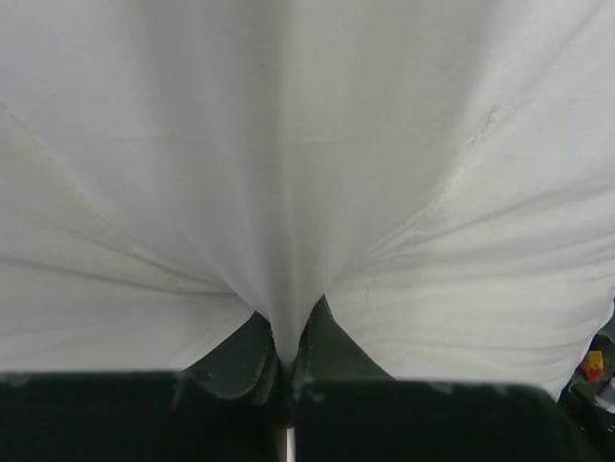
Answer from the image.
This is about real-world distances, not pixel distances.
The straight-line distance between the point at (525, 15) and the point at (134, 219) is 18 centimeters.
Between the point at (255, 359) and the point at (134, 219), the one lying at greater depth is the point at (134, 219).
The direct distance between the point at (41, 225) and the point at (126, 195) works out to 4 centimeters.
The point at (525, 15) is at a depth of 17 centimeters.
